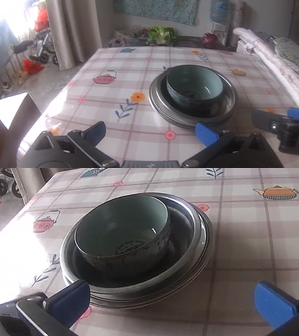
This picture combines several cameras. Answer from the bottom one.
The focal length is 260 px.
Operator: How wide do my fingers need to spread to hold the green bowl at pixel (122, 235)?
(a) 189 millimetres (b) 108 millimetres
Robot: b
Operator: How far apart are the steel plates at pixel (195, 232) and the green bowl at pixel (122, 235) in real space, point to point?
(a) 110 millimetres (b) 52 millimetres (c) 76 millimetres (d) 159 millimetres
Robot: a
Operator: Between the steel plates at pixel (195, 232) and the checked tablecloth at pixel (289, 232), which is at greater depth?
(a) the checked tablecloth (b) the steel plates
Robot: a
